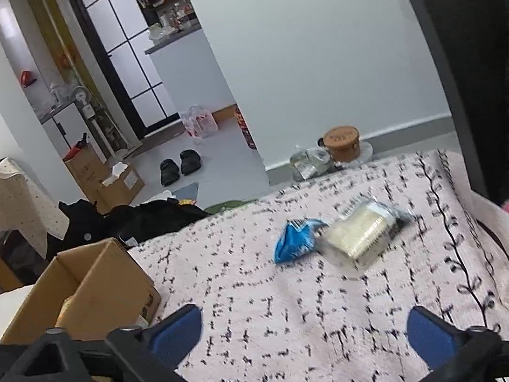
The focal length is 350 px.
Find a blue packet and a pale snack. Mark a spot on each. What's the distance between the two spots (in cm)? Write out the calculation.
Blue packet: at (297, 239), depth ≈ 33.9 cm
Pale snack: at (361, 233), depth ≈ 32.2 cm
Offset in the image plane ≈ 6.0 cm
Depth offset = 33.9 − 32.2 = 1.7 cm
Straight-line distance = √(offset in the image plane² + depth offset²) = √(6.0² + 1.7²) = 6.2 cm
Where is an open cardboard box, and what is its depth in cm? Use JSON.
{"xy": [107, 286], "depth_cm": 33.0}
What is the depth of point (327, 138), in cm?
133.2
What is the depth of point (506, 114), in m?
0.252
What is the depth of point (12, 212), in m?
1.088
